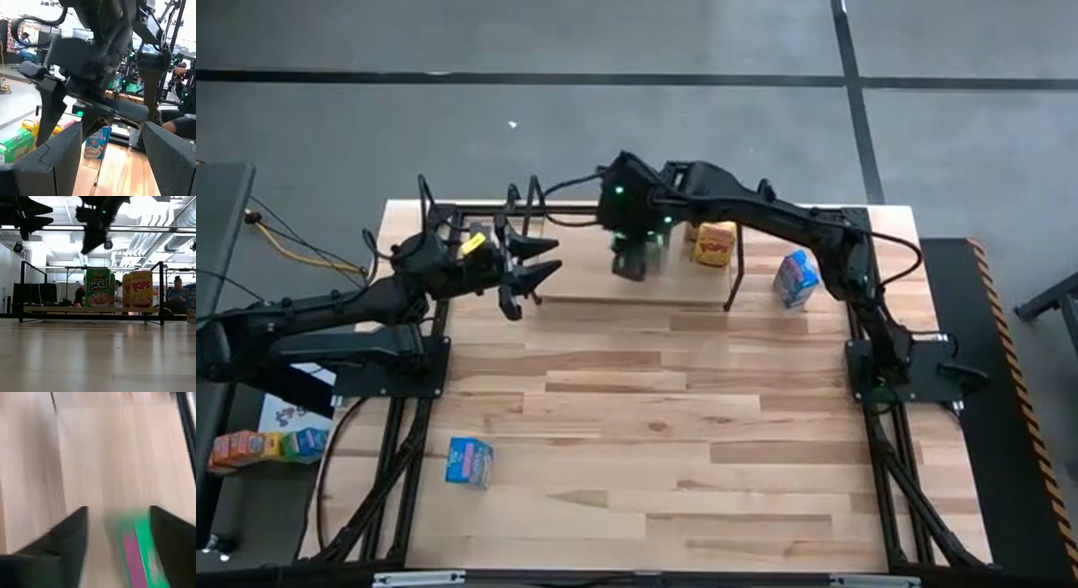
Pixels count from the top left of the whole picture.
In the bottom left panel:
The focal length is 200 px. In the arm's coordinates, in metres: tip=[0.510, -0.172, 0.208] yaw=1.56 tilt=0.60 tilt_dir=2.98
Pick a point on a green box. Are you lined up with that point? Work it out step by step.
Green box: at (132, 551)
Where the gripper would land if lowered straight down: (98, 521)
Offset right in the picture ≈ 0.047 m
Offset up in the picture ≈ -0.040 m
Picture right, in the arm's axes = (cos(yaw), sin(yaw)) = (cos(1.56), sin(1.56)) = (0.011, 1.000)
Picture up, in the arm's axes = (-sin(yaw), cos(yaw)) = (-1.000, 0.011)
Move = offset right × picture right + offset up × picture up = 0.047 × (0.011, 1.000) + (-0.040) × (-1.000, 0.011) = (0.041, 0.047) m
Goal = tip + move = (0.510, -0.172) + (0.041, 0.047) = (0.551, -0.125) m
Distance to move = √(0.041² + 0.047²) = 0.062 m
Lined up (within 0.02 m)? 0.062 ≥ 0.02, so no
